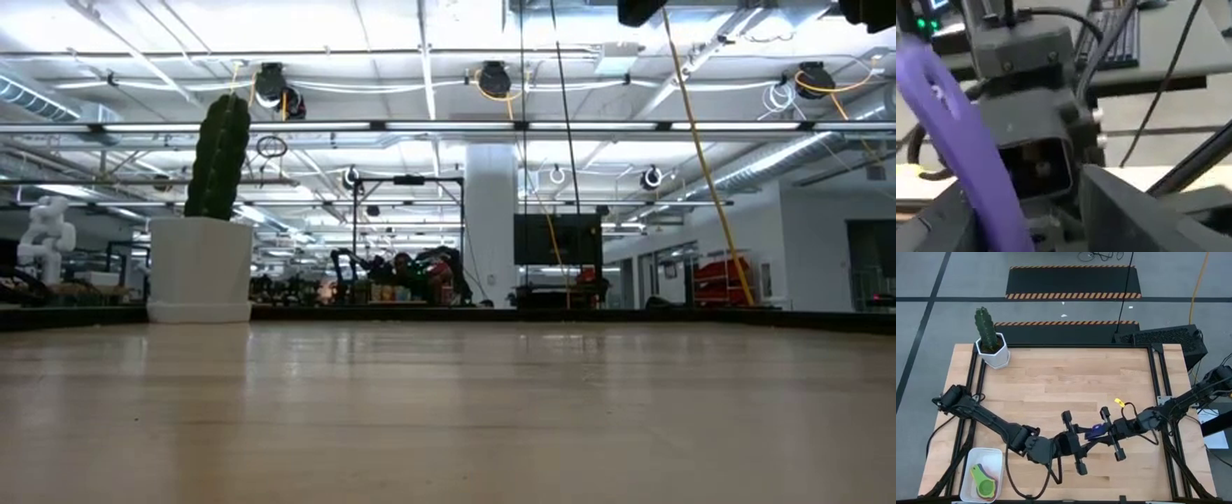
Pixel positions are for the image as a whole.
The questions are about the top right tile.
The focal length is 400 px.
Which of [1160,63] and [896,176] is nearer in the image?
[896,176]

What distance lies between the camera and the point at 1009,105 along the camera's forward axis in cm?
20.8

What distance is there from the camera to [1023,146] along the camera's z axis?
0.182 metres

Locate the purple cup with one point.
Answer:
(963,176)

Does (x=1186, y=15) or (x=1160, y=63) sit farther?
(x=1186, y=15)

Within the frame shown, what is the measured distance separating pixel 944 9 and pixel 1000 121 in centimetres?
77.8

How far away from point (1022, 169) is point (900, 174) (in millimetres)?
684

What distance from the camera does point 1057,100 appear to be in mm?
229

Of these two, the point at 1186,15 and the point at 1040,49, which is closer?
the point at 1040,49

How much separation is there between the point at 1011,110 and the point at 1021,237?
114 millimetres

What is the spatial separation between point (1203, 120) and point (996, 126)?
2653 mm

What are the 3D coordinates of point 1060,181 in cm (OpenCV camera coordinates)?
(-0.2, 2.6, 18.9)

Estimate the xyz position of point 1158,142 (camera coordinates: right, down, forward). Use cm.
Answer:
(56.3, 10.0, 254.4)

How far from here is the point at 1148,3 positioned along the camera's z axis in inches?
52.38

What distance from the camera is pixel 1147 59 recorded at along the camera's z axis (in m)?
0.945

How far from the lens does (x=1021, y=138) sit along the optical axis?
17.4 cm

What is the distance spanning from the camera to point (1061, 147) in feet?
0.606

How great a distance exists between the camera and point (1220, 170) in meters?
0.671
